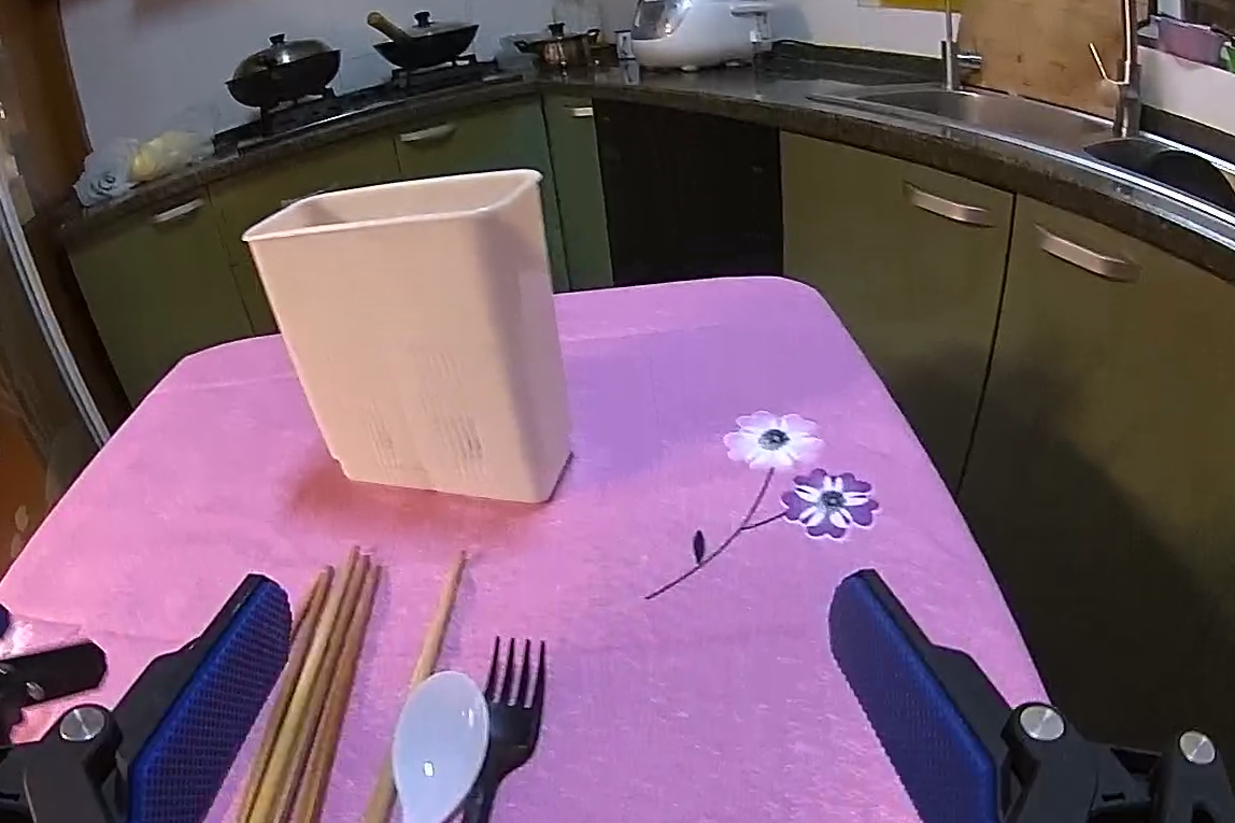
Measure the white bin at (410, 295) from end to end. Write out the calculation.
Real size: about 16.4 cm
Opposite edges: (389, 184), (426, 488)
Size in pixels = sqrt((426 - 389)^2 + (488 - 184)^2) = 306 px
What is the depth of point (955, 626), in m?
0.230
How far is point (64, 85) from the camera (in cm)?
140.3
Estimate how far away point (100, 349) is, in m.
1.456
